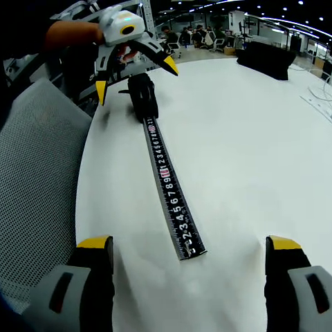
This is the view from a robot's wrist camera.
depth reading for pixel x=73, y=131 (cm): 30.3
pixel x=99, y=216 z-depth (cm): 17.3
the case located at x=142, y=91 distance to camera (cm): 23.6
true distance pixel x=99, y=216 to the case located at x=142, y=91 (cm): 21.2
